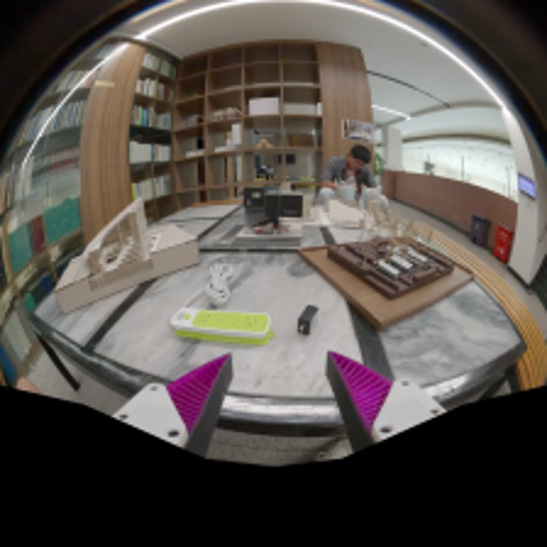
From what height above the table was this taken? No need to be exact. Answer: 287 mm.
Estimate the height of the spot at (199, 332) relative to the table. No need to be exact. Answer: 20 mm.
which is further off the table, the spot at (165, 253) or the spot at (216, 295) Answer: The spot at (165, 253).
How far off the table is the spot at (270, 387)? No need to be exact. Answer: 0 mm.
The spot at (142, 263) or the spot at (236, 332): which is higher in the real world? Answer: The spot at (142, 263).
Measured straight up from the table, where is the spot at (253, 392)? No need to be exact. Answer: 0 mm.
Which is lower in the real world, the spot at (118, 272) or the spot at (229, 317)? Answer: The spot at (229, 317).
